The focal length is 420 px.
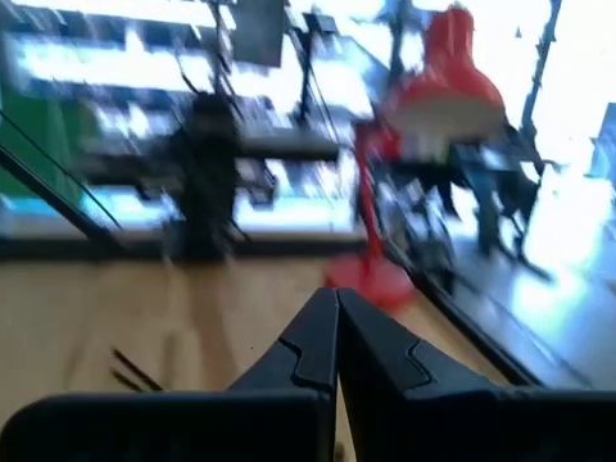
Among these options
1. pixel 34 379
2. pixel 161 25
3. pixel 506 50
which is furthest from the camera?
pixel 506 50

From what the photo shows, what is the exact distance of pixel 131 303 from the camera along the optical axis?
56.8 cm

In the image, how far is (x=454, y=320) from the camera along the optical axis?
607 mm

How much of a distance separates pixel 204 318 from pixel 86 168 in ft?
1.95

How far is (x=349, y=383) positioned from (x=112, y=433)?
6.1 cm

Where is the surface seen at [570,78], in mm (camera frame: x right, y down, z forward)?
(2086, -1209, 3297)

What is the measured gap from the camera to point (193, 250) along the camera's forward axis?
713mm

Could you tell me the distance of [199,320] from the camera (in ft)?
1.80

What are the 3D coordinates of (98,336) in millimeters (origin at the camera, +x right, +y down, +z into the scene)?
(-252, 127, 493)

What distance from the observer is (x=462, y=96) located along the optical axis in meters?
0.41

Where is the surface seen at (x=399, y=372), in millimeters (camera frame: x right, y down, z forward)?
(14, 22, 63)

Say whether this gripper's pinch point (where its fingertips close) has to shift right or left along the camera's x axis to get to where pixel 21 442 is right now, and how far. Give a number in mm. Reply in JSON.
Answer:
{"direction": "left", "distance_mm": 34}

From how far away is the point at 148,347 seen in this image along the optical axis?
48.8 centimetres

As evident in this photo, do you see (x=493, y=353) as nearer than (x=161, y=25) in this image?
Yes

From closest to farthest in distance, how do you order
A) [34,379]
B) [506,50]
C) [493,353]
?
[34,379], [493,353], [506,50]

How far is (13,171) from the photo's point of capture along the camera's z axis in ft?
1.98

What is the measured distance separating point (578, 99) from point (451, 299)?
359.3 cm

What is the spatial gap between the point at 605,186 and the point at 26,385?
4589mm

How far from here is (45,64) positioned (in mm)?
1903

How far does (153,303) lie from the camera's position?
0.57 meters

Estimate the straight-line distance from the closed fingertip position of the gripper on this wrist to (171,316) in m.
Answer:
0.49

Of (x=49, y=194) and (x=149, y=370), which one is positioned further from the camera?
(x=49, y=194)

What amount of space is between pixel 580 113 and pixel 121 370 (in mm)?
4064

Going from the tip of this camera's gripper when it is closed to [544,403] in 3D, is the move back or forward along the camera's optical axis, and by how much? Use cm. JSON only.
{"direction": "back", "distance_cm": 7.4}

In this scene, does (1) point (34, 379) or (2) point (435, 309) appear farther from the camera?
(2) point (435, 309)

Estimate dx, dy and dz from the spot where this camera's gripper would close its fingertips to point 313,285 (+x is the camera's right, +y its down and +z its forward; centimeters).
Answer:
(0.0, 7.0, 56.7)

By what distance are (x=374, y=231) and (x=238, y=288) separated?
23.6 cm
